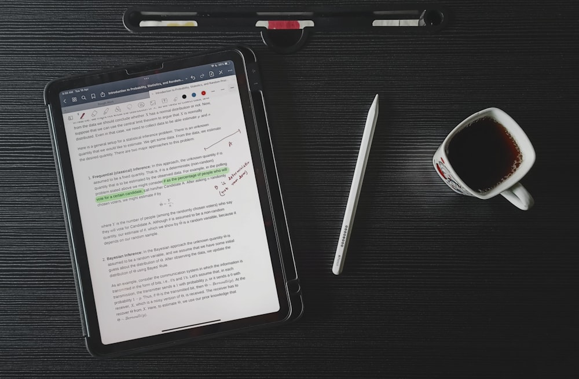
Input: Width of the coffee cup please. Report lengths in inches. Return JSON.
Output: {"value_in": 3.0}
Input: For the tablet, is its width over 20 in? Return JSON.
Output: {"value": false}
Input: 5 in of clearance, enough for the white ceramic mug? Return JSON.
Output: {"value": true}
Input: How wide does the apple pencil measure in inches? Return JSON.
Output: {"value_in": 0.3}
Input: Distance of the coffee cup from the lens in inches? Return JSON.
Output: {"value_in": 18.5}
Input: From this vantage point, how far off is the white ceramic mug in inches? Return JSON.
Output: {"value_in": 17.6}
